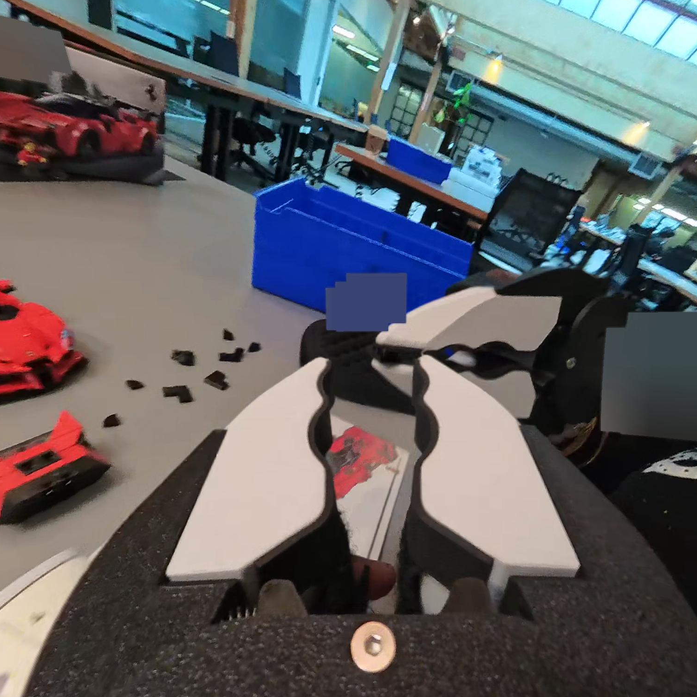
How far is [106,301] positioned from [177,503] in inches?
12.92

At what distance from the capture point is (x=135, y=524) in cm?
7.1

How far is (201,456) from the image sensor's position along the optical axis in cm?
8.7

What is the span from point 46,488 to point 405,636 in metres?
0.198

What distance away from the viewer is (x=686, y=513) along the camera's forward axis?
179 mm

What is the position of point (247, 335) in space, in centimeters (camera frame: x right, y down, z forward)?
(-9.5, -1.0, 37.2)

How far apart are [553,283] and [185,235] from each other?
0.487m

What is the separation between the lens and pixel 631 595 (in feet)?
0.169

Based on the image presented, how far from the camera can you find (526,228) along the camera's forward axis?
2.394 metres

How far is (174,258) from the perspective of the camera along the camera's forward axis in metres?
0.460

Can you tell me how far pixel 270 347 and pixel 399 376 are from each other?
0.224m

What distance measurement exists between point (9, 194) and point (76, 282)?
0.655ft

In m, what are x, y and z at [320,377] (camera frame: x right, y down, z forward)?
(-0.008, 0.010, 0.114)

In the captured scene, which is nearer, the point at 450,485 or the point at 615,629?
the point at 615,629

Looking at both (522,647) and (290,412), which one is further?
(290,412)

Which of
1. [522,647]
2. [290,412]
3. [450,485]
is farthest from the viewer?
[290,412]

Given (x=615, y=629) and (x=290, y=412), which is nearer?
(x=615, y=629)

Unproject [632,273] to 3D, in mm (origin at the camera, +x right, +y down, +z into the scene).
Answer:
(2311, -589, 2945)

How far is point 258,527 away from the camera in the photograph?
0.068m

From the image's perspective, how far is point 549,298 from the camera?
17.4 centimetres

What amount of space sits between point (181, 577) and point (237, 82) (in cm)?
385.7

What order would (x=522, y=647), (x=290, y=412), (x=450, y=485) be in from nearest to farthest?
(x=522, y=647) → (x=450, y=485) → (x=290, y=412)

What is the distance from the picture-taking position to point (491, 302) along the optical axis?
0.537 feet
